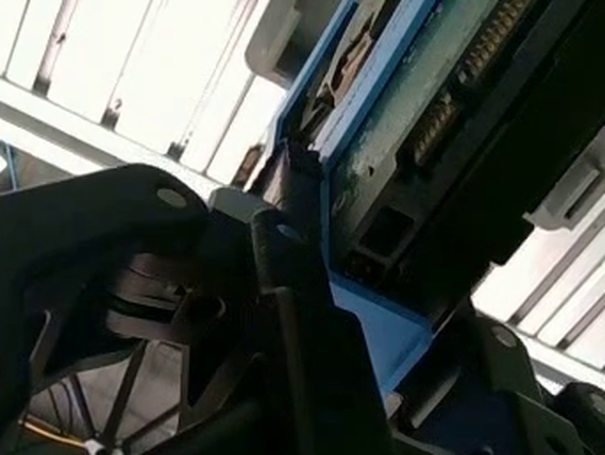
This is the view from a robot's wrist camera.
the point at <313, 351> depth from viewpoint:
8.7 centimeters
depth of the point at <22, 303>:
7.8 centimeters
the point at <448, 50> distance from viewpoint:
12.2 centimeters
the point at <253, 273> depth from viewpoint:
10.6 centimeters
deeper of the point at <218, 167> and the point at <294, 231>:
The point at <218, 167>
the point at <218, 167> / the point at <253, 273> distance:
30.9 centimeters
